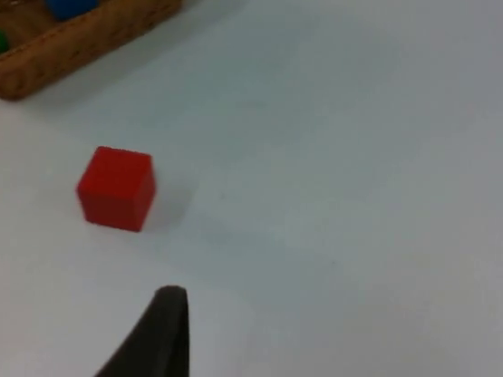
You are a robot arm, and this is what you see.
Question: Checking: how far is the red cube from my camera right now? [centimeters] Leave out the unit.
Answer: 43.1

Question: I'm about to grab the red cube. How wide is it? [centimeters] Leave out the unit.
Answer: 6.5

